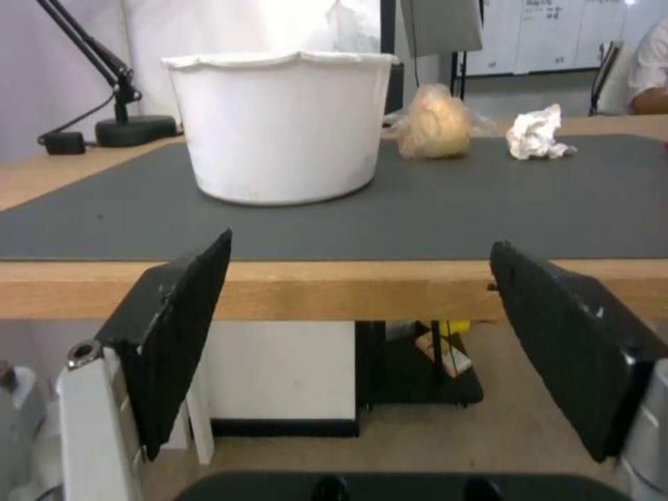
* **the bowl estimated length:** 7.2 in.
